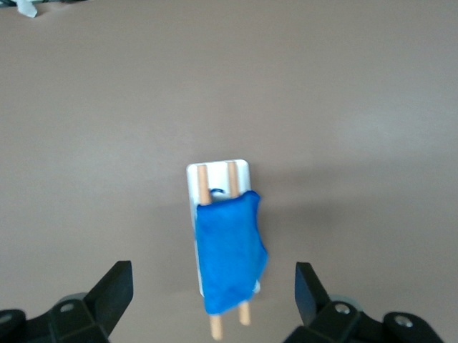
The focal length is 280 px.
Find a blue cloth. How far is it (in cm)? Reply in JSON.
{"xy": [231, 250], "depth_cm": 37.8}
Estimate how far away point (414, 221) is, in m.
0.507
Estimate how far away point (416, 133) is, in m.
0.504
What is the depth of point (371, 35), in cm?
50.0
